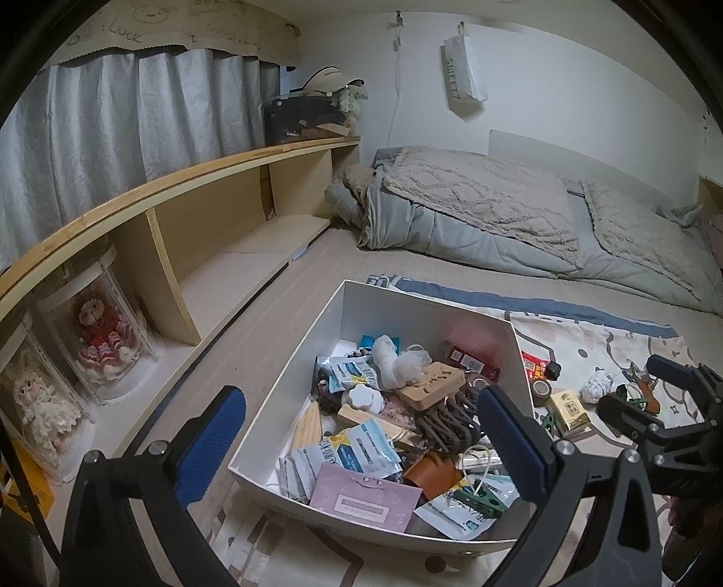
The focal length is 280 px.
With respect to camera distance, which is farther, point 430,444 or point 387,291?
point 387,291

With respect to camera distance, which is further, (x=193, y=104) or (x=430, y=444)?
(x=193, y=104)

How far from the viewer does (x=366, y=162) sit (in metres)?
1.12

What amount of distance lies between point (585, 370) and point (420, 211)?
58.9 cm

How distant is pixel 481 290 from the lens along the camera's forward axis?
2.154 feet

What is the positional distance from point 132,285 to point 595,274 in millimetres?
1240

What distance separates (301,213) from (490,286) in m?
0.70

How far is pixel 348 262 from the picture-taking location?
73.7cm

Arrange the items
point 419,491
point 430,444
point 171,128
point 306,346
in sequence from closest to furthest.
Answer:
1. point 419,491
2. point 430,444
3. point 306,346
4. point 171,128

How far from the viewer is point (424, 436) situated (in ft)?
0.88

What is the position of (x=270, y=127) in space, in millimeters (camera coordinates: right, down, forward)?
(-352, -730, 901)

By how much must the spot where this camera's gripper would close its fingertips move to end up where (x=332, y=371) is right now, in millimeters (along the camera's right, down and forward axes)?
(-32, 41, 208)

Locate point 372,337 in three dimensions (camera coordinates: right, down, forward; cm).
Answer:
(2.2, 4.5, 45.1)

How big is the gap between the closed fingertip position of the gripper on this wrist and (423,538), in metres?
0.13

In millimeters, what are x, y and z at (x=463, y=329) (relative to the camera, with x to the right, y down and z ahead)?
(158, 29, 399)

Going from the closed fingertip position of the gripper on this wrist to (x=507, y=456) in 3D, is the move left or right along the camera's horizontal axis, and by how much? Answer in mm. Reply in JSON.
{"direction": "right", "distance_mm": 51}

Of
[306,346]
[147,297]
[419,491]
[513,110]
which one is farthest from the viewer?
[513,110]

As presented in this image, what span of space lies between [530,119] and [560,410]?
1.13 metres

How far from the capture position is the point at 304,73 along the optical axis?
903 mm

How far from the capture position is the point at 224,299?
543mm

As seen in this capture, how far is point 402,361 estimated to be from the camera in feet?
1.08

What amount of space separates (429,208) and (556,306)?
43.7cm

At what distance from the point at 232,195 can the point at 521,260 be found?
2.973ft

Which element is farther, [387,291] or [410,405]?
[387,291]

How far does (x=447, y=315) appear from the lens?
0.40m

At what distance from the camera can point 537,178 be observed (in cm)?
80.2

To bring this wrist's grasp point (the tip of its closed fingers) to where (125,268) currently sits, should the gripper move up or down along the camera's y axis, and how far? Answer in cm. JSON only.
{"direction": "up", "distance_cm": 10.9}
